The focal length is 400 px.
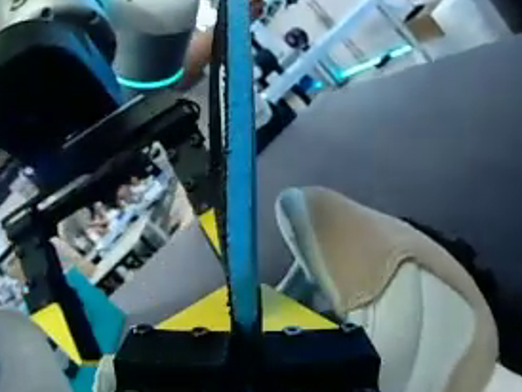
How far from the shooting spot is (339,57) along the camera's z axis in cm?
449.6

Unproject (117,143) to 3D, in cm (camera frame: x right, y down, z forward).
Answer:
(-7.7, -2.7, 20.6)

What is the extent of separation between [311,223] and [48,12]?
0.735 feet

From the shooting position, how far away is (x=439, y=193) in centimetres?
28.3

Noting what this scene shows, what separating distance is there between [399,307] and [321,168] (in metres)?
0.47

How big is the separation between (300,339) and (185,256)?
0.68 meters

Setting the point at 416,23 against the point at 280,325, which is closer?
the point at 280,325

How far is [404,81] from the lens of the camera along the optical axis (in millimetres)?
558

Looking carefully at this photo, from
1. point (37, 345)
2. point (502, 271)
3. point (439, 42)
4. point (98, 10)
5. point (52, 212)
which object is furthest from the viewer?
point (439, 42)

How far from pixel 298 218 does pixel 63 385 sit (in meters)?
0.12

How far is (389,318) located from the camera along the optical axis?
9.8 centimetres

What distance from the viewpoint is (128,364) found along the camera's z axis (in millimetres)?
75

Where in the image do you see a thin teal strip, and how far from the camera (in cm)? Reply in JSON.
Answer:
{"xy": [242, 145], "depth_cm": 9.8}

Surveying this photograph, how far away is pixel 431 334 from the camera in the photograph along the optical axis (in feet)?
0.33

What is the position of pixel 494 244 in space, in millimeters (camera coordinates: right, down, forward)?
(130, 32, 199)

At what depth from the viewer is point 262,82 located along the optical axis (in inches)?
119.64

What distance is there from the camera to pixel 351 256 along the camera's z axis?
0.11 meters

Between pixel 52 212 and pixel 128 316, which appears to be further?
pixel 128 316
